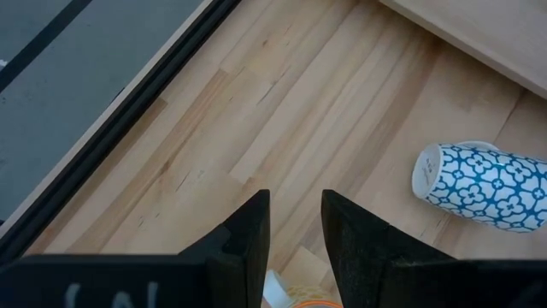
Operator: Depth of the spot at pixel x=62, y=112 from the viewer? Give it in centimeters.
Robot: 119.8 cm.
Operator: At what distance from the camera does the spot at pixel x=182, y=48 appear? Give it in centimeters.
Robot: Estimated at 35.1 cm.
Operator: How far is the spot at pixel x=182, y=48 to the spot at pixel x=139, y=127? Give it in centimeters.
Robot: Roughly 11.4 cm.
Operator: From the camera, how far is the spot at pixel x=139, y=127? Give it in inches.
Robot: Roughly 13.5 in.
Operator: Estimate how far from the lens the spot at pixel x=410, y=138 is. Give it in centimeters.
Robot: It's about 35.4 cm away.
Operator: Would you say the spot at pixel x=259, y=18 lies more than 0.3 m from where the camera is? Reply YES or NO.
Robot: YES
